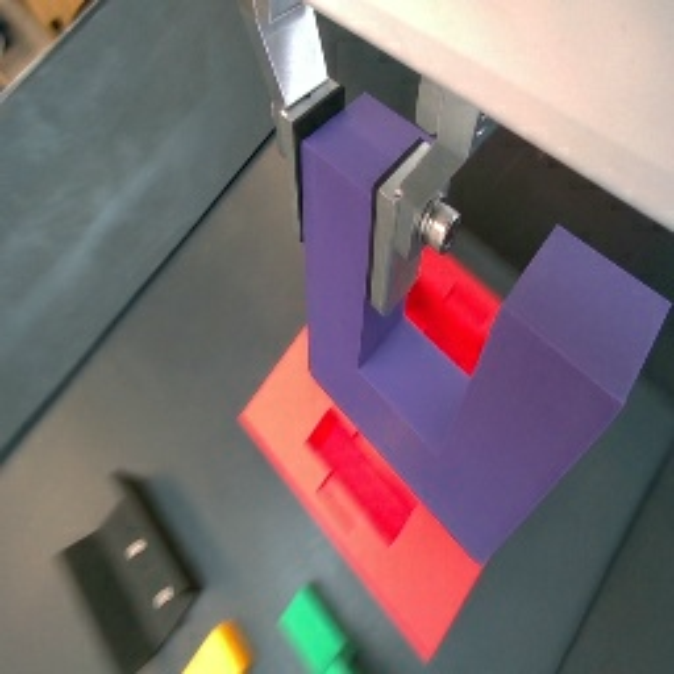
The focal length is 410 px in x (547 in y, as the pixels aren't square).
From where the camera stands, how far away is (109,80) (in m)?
0.488

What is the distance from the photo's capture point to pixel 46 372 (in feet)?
1.616

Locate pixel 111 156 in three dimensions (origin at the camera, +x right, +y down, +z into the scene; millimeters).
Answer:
(-265, -165, 496)

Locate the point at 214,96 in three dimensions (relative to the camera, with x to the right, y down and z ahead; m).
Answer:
(-0.151, -0.237, 0.535)

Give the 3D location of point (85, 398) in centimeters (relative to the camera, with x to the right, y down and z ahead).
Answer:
(-29.7, 5.7, 49.6)

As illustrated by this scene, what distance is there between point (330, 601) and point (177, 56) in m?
0.510

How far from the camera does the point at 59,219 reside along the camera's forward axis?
482mm

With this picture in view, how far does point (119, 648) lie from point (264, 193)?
413mm

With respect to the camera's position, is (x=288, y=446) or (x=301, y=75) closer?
(x=301, y=75)

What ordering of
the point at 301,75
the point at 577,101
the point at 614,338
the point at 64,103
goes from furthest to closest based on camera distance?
1. the point at 64,103
2. the point at 301,75
3. the point at 614,338
4. the point at 577,101

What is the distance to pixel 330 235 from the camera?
5.33 inches

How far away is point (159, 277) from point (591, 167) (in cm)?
53.7

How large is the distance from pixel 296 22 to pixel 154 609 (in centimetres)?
43.2

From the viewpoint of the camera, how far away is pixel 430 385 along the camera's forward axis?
16.3cm

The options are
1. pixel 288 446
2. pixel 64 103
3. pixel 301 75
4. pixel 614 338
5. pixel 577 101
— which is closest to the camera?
pixel 577 101

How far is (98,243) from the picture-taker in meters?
0.501

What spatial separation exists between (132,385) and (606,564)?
516 mm

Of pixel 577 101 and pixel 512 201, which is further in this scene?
pixel 512 201

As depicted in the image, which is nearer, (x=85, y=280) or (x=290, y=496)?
(x=290, y=496)

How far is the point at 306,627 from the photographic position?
35.0 centimetres

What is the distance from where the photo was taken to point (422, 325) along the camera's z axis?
45.1 cm

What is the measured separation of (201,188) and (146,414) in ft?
0.751

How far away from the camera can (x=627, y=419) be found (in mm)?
401
